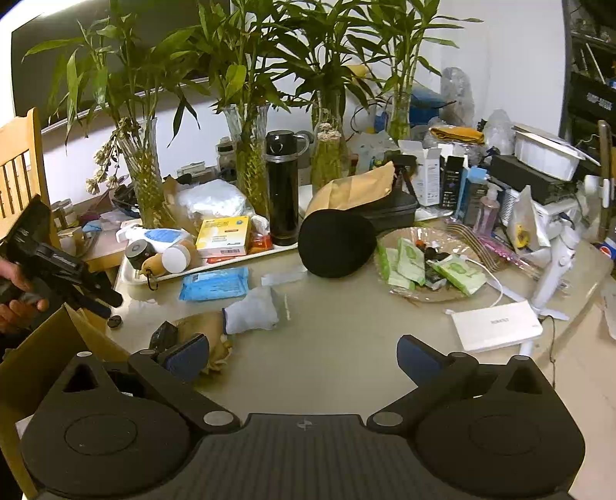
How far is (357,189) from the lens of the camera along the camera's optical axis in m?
0.57

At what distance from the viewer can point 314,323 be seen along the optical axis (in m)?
0.44

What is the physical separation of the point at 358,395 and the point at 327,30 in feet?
2.44

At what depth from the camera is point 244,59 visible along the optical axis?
0.46 metres

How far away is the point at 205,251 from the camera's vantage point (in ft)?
1.86

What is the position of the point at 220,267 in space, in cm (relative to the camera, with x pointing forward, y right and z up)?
(56.1, -17.0, 0.3)

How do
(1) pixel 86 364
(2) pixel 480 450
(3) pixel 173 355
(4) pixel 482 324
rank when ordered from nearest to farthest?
(2) pixel 480 450 < (1) pixel 86 364 < (3) pixel 173 355 < (4) pixel 482 324

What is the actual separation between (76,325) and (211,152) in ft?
3.24

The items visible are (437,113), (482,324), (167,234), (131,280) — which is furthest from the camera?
(437,113)

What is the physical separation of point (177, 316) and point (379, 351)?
0.33 metres

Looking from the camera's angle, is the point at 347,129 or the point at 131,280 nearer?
the point at 131,280

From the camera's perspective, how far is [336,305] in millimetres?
474

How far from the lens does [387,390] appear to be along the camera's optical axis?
345 mm

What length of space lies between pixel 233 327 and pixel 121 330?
219 millimetres

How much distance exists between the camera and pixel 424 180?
0.69 meters

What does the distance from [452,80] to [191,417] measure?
5.116 feet

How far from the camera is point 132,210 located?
792 millimetres

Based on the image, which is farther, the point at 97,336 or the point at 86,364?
the point at 97,336

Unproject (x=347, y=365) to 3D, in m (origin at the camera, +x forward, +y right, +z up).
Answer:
(0.382, 0.059, -0.134)

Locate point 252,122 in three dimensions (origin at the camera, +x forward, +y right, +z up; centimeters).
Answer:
(56.7, -11.4, 31.7)

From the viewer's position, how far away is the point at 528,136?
0.52 meters

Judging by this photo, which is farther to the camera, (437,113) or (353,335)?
(437,113)

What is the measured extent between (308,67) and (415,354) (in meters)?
0.65
